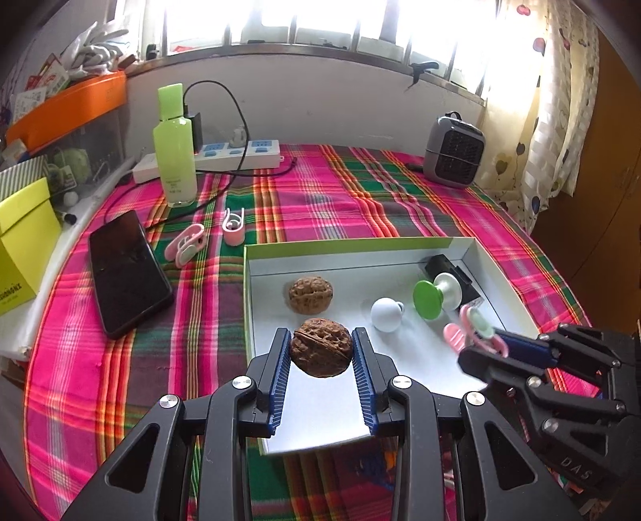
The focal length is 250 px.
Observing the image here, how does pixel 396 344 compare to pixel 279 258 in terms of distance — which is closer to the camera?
pixel 396 344

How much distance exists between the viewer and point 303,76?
0.410m

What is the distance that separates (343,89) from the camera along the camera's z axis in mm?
446

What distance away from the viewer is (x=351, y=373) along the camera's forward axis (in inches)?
6.34

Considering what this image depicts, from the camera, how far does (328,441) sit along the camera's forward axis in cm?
12.7

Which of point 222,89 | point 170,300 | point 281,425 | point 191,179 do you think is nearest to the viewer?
point 281,425

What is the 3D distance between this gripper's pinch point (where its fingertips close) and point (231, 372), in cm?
7.2

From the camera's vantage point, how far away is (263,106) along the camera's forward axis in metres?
0.440

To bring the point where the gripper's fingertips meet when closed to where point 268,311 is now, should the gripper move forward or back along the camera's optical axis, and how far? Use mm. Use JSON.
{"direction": "forward", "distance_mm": 56}

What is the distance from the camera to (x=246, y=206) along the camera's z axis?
278mm

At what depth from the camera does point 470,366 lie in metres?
0.111

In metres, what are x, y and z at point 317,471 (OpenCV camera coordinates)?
(-0.002, 0.121, 0.114)

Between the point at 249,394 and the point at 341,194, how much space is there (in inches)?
11.66

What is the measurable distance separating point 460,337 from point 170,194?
325 millimetres

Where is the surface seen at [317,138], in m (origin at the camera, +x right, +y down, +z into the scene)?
(-0.008, -0.316, 0.522)

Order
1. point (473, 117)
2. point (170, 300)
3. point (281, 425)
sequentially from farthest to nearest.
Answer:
point (473, 117) → point (170, 300) → point (281, 425)

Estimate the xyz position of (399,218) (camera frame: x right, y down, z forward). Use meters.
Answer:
(0.101, -0.069, 0.302)

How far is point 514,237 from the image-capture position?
1.103ft

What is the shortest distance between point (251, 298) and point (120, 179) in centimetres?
39.7

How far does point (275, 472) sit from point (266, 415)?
8.6 centimetres

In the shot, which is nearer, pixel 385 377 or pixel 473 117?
pixel 385 377

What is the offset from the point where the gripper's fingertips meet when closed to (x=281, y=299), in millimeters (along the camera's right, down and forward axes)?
(-31, -13, 65)

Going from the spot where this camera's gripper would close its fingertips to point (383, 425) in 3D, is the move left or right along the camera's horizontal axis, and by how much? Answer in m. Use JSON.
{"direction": "right", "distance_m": 0.020}

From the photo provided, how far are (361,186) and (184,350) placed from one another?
1.043ft

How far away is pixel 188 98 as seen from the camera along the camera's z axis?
374 millimetres

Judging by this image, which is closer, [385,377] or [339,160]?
[385,377]

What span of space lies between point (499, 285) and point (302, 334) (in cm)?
21.6
